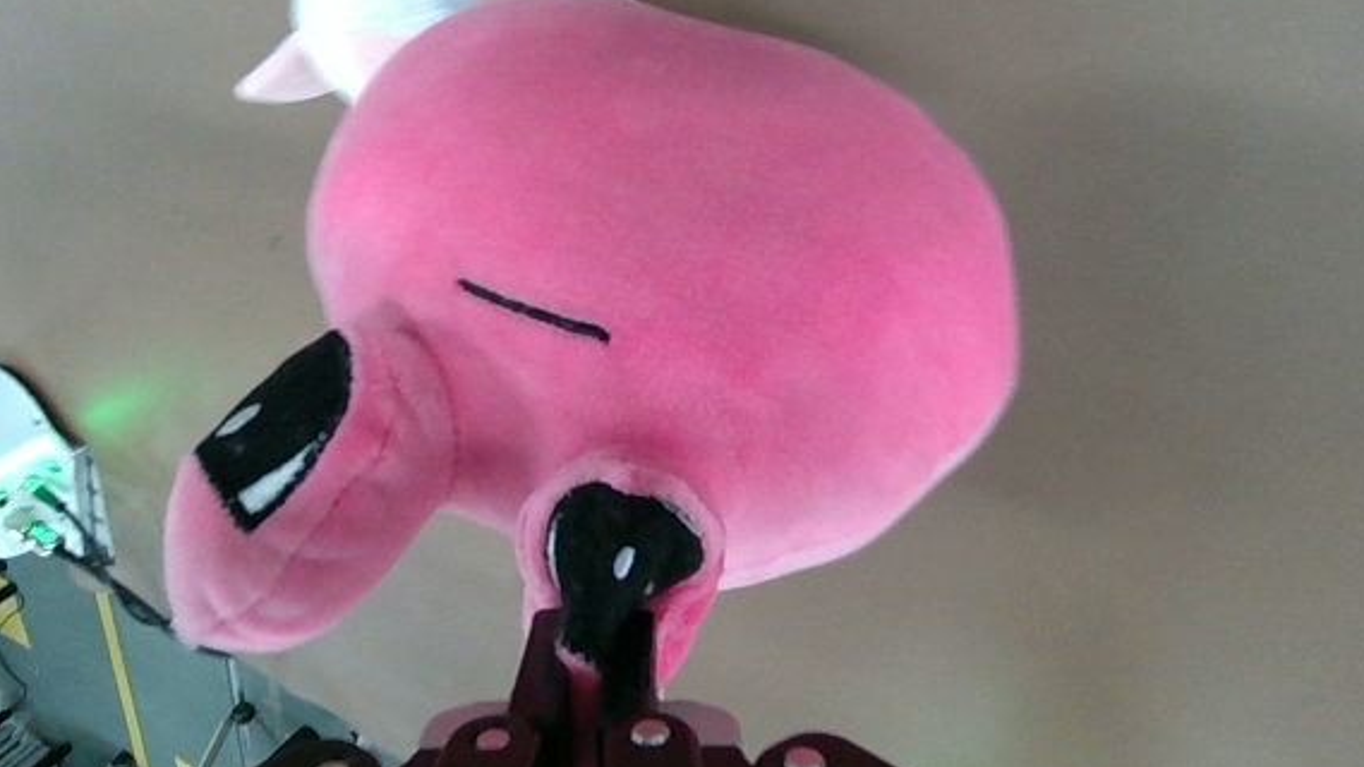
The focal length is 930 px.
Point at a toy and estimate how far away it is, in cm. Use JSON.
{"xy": [662, 281], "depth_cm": 19.7}
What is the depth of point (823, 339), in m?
0.20
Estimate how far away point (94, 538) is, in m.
1.00
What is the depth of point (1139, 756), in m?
0.55
